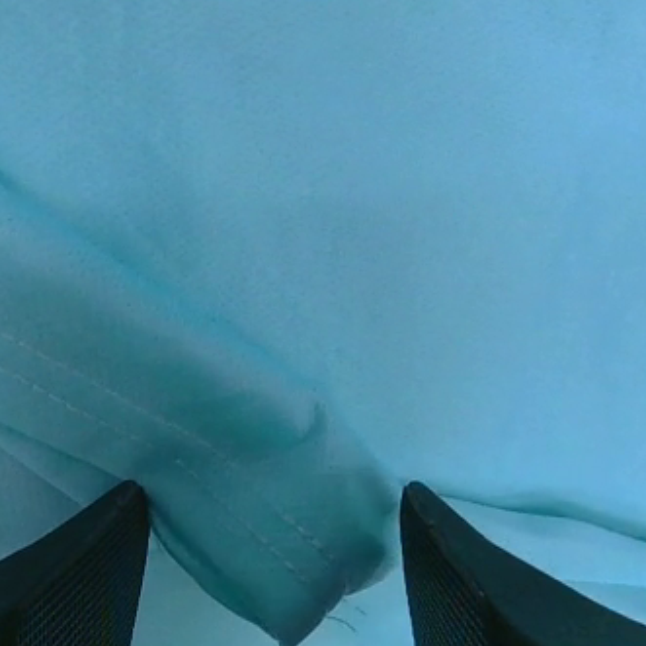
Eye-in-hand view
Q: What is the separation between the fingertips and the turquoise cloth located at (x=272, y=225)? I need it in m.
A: 0.053
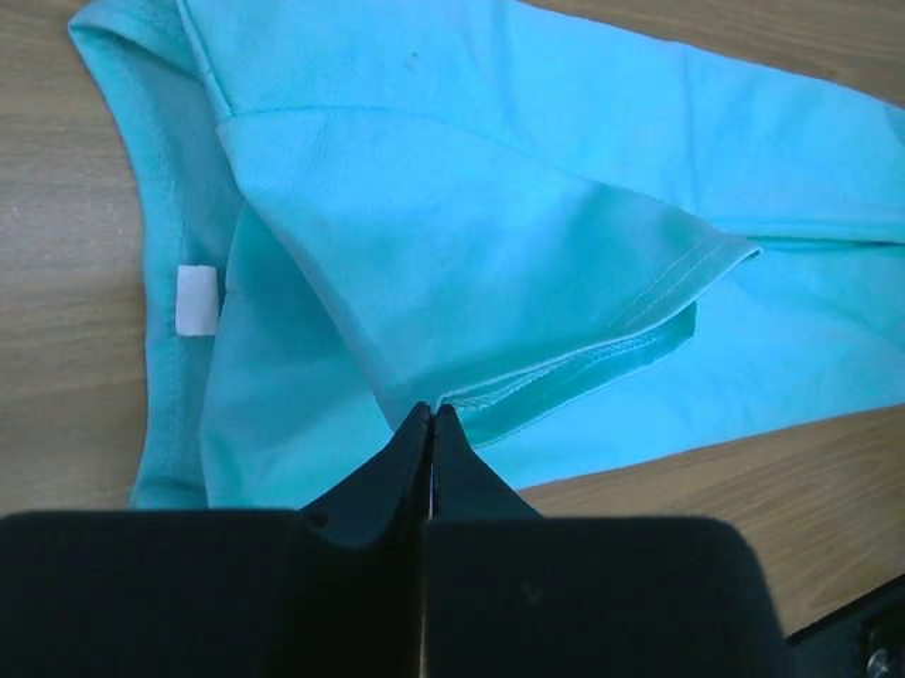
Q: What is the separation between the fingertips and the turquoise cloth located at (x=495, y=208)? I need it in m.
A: 0.113
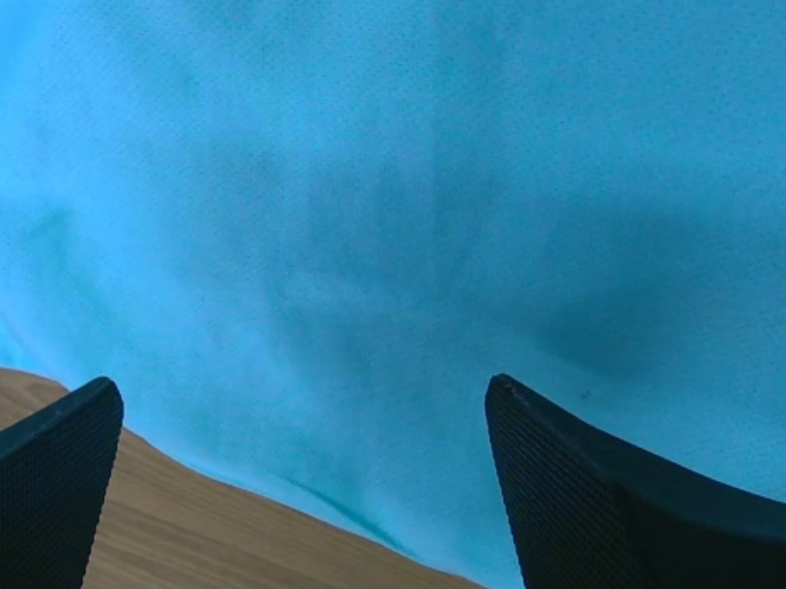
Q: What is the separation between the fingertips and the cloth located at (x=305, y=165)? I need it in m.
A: 0.063
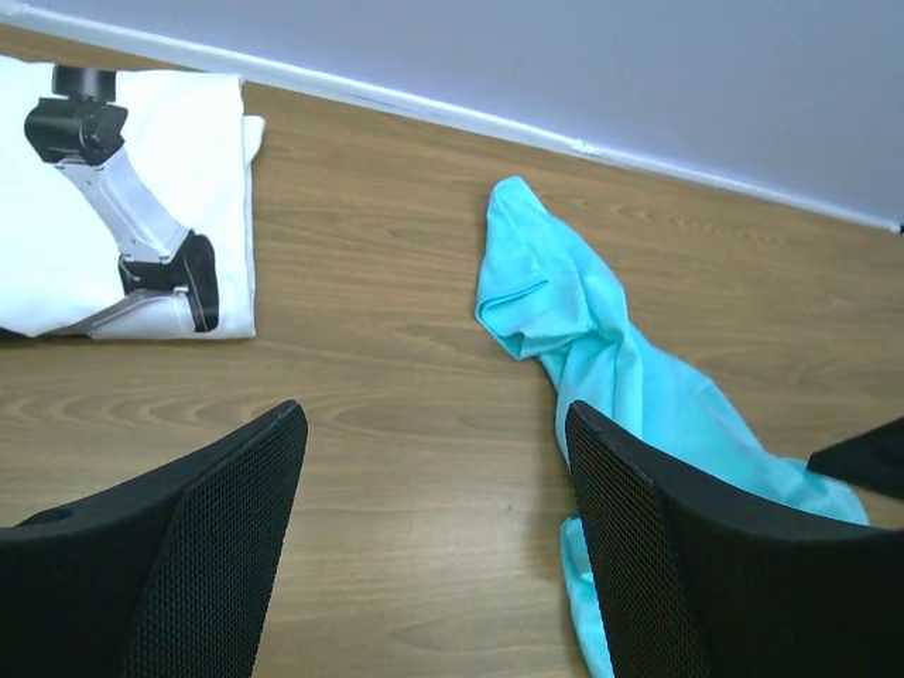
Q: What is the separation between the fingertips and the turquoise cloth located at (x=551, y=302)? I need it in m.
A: 0.333
